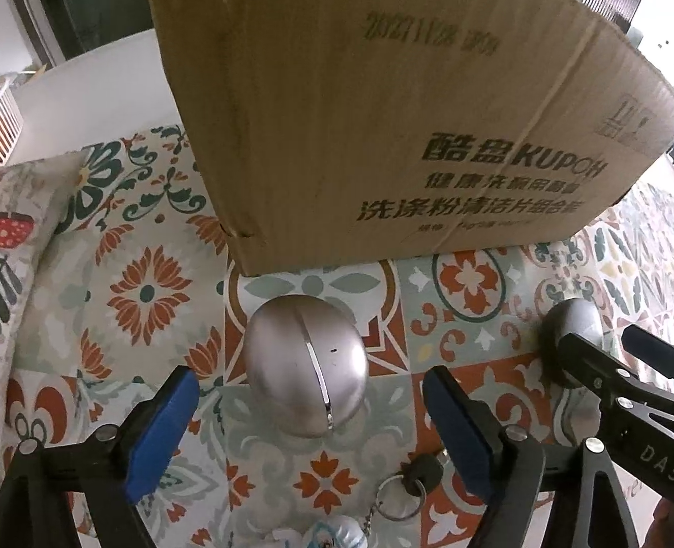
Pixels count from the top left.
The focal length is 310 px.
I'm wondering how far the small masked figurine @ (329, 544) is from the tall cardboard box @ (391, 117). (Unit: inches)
5.9 inches

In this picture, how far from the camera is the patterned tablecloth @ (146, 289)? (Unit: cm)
15.0 centimeters

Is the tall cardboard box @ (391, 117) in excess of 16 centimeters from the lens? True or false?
false

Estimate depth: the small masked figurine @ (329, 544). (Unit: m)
0.090 meters

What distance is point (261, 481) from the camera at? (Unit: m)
0.119 meters

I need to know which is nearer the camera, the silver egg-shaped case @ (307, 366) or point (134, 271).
the silver egg-shaped case @ (307, 366)

